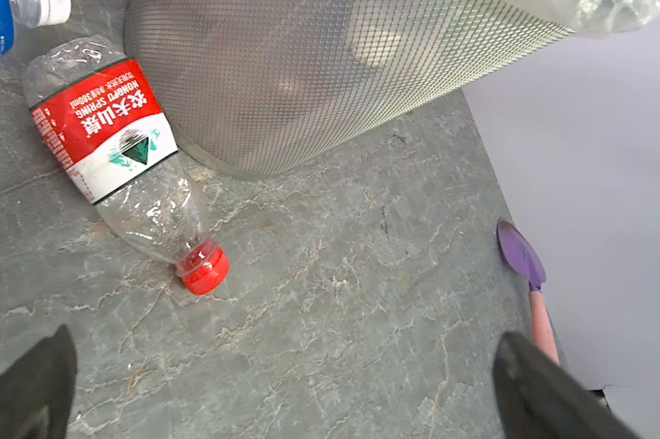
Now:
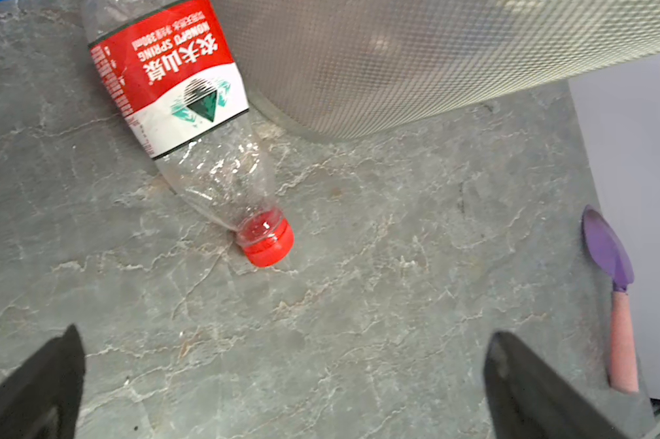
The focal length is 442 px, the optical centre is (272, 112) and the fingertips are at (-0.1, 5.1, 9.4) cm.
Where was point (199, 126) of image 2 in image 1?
[134, 169]
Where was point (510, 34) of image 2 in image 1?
[380, 68]
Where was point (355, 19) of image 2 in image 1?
[262, 67]
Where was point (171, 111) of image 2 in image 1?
[108, 159]
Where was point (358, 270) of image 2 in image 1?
[294, 292]
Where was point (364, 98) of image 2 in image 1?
[277, 133]
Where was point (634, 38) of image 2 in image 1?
[464, 64]
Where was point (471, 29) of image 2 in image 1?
[352, 66]
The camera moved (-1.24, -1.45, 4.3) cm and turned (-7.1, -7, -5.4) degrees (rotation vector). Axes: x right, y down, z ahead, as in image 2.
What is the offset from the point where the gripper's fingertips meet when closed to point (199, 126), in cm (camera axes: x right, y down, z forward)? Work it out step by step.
Match in image 1: (134, 169)
Lens distortion: small, but non-square pixels can throw off triangulation
Depth ~ 23.0 cm
Right of the camera = (x - centre x) * depth / focal length = (199 - 272) * 23.0 / 442 = -3.8 cm
Down from the camera = (y - centre y) * depth / focal length = (126 - 112) * 23.0 / 442 = 0.7 cm
Offset = (right, down, depth) - fingertips = (-3.8, 0.7, 23.0) - (-0.1, 5.1, 9.4) = (-3.7, -4.4, 13.6) cm
Between the fingers? no
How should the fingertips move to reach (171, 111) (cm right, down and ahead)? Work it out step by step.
Match in image 1: (108, 159)
Lens distortion: small, but non-square pixels can throw off triangulation
Depth ~ 22.9 cm
Right of the camera = (x - centre x) * depth / focal length = (171 - 272) * 22.9 / 442 = -5.2 cm
Down from the camera = (y - centre y) * depth / focal length = (111 - 112) * 22.9 / 442 = -0.1 cm
Offset = (right, down, depth) - fingertips = (-5.2, -0.1, 22.9) - (-0.1, 5.1, 9.4) = (-5.1, -5.2, 13.5) cm
Between the fingers? no
